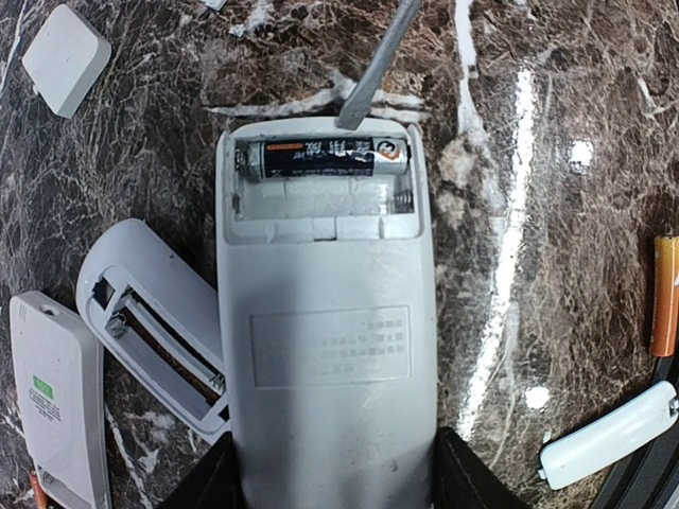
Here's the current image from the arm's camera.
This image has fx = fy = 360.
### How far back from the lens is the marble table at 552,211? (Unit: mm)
roughly 99 mm

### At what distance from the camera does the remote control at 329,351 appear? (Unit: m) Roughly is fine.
roughly 0.08 m

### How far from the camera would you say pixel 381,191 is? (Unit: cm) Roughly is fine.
roughly 9 cm

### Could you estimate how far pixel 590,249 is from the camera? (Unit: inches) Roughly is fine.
roughly 4 in

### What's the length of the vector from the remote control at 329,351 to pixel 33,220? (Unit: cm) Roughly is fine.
roughly 15 cm

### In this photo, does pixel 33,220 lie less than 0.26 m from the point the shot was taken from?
yep

